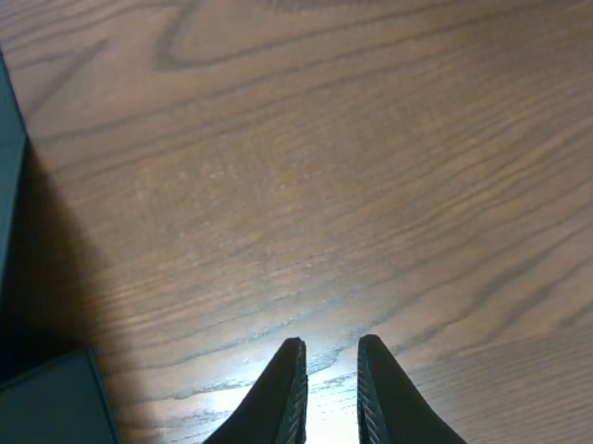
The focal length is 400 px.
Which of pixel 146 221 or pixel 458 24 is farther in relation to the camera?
pixel 146 221

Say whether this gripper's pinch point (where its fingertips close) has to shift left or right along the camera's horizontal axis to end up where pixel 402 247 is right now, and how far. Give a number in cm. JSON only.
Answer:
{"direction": "right", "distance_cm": 6.3}

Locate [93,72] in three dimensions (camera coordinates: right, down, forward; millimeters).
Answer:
(-149, -111, 305)

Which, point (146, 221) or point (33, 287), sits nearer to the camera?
point (146, 221)

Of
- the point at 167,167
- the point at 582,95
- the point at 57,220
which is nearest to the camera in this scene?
the point at 582,95

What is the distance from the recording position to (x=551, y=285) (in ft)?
0.791

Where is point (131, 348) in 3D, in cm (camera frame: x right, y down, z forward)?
(-12.3, 9.5, 30.9)

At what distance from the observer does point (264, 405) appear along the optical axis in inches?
2.49

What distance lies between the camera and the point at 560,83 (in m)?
0.234

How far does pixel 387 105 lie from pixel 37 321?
0.310 m

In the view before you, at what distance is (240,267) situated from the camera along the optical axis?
0.941 feet

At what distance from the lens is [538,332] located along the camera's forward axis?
9.62 inches

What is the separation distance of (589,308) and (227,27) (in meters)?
0.302

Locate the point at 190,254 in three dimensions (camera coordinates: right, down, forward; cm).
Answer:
(-7.5, 2.4, 29.5)

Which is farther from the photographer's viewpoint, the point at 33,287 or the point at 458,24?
the point at 33,287

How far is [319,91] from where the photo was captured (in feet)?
0.879

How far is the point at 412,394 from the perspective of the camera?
6.5cm

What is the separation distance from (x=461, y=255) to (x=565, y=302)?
0.070 m

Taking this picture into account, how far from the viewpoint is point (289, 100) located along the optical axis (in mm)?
273

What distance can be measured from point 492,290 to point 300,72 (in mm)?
192

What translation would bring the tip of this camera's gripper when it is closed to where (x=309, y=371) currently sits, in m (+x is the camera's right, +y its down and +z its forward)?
(0.003, 0.070, 0.185)

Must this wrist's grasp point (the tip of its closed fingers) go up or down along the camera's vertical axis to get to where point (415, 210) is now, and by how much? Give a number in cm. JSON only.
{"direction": "up", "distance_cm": 4.2}

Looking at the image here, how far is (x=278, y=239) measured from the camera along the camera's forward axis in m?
0.280

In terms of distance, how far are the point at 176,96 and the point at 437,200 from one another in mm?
196

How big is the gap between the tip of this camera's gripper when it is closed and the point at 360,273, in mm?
177

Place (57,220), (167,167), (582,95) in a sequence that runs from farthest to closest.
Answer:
(57,220) > (167,167) > (582,95)

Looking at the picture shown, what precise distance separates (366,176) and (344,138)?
30 mm
